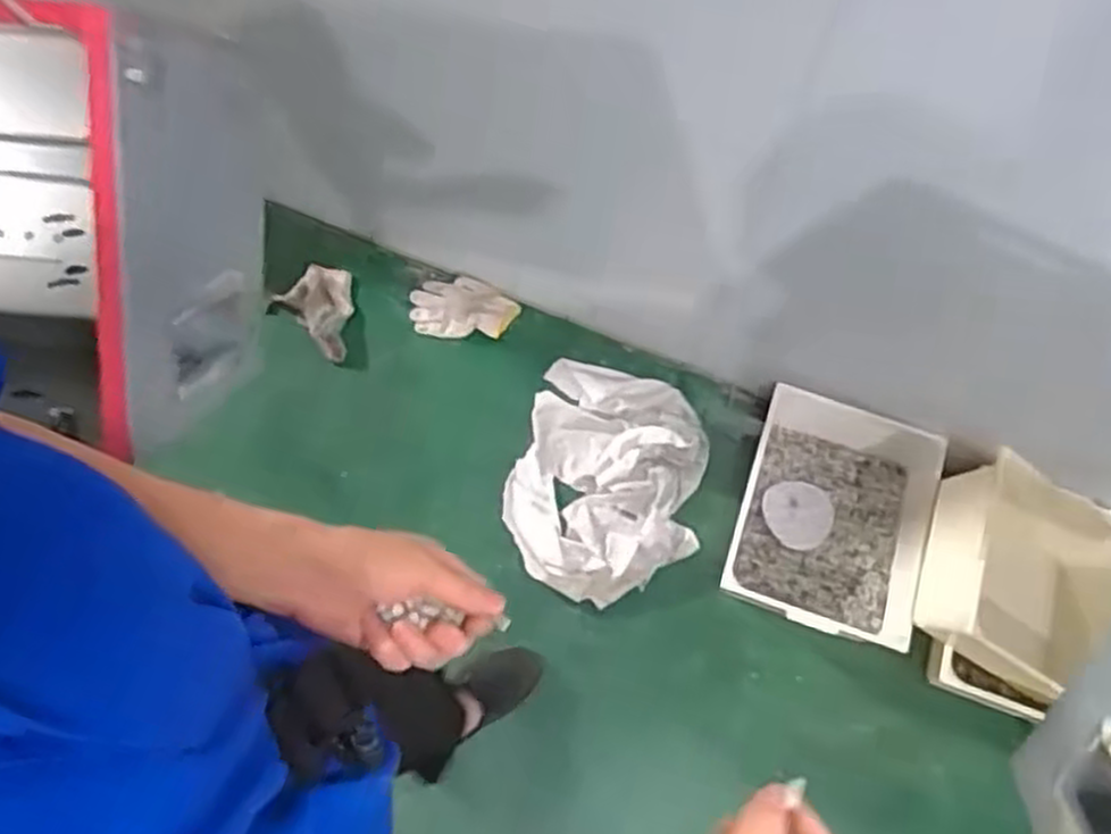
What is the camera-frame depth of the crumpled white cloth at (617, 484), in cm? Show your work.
Edge pixels: (600, 365), (600, 610)
Real span parallel to the image plane ≈ 39.8 cm
Apparent span = 610 − 365 = 245 px
Focal length ≈ 900 px
Depth = focal length × real span ÷ apparent span = 900 × 39.8 ÷ 245 = 146.2 cm
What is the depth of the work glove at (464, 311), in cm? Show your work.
Edge pixels: (409, 310), (521, 310)
Real span parallel to the image plane ≈ 19.8 cm
Apparent span = 521 − 409 = 112 px
Depth = focal length × real span ÷ apparent span = 900 × 19.8 ÷ 112 = 159.1 cm
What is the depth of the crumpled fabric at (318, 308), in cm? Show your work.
Edge pixels: (273, 294), (342, 363)
Real span parallel to the image plane ≈ 17.0 cm
Apparent span = √((342 − 273)² + (363 − 294)²) = 98 px
Depth = focal length × real span ÷ apparent span = 900 × 17.0 ÷ 98 = 156.1 cm
